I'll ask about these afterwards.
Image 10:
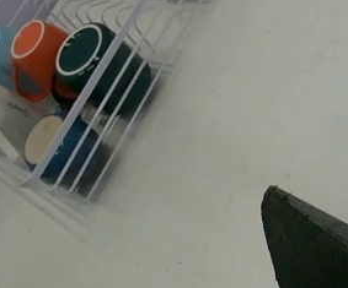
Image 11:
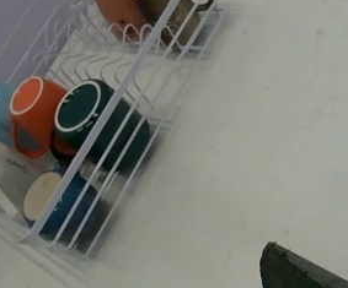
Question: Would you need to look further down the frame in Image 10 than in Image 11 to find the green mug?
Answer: No.

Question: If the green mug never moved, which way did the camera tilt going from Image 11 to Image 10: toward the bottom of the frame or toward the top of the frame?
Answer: Toward the bottom of the frame.

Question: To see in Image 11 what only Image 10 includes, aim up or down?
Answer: Down.

